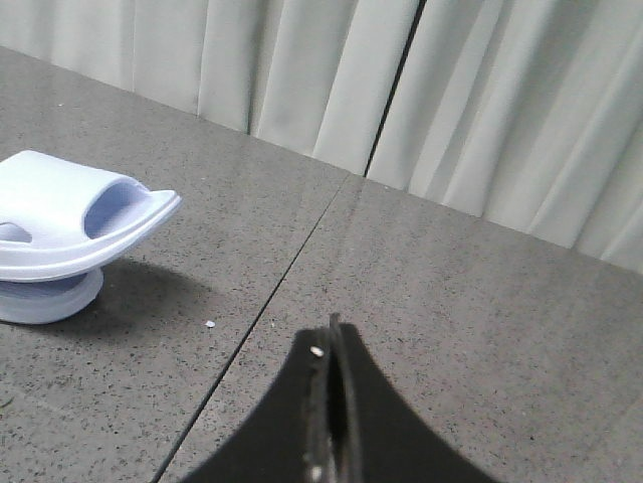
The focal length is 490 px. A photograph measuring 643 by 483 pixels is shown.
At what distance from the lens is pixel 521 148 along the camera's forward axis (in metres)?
0.716

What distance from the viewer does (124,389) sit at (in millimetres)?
330

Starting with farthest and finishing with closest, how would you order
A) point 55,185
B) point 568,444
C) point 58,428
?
1. point 568,444
2. point 55,185
3. point 58,428

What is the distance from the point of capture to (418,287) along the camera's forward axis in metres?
0.539

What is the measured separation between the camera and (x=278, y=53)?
0.734 m

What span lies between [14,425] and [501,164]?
65.8 cm

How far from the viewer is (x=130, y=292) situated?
41.1 cm

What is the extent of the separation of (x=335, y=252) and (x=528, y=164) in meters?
0.353

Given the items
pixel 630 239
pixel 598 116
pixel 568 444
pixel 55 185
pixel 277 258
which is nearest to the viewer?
pixel 55 185

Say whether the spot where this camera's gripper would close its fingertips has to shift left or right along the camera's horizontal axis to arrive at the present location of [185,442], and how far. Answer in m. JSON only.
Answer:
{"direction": "left", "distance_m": 0.085}

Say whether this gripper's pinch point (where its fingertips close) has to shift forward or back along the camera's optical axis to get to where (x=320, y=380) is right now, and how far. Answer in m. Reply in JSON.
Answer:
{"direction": "back", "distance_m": 0.027}

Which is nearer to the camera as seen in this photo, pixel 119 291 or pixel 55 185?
pixel 55 185

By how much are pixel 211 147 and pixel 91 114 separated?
17.2 cm

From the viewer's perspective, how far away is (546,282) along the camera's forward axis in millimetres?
632

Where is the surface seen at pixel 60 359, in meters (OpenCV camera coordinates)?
(-0.174, 0.087, 0.338)

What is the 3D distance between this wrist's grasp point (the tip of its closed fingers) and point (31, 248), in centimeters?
27.2

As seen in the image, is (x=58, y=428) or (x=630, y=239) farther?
(x=630, y=239)

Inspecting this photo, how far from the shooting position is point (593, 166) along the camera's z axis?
0.684 metres

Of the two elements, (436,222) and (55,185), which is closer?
(55,185)

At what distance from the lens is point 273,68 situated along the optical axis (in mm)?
745

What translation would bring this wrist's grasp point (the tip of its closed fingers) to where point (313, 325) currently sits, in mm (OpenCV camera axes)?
(-7, 52, 320)

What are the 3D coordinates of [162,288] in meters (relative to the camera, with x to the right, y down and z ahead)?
(-0.134, 0.050, 0.425)

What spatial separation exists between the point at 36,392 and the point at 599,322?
0.567 m

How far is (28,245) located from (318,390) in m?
0.296

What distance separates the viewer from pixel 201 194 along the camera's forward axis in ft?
1.927

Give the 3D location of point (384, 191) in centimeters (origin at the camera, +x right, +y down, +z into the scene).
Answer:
(10.0, -5.8, 74.9)

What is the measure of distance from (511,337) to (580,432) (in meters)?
0.111
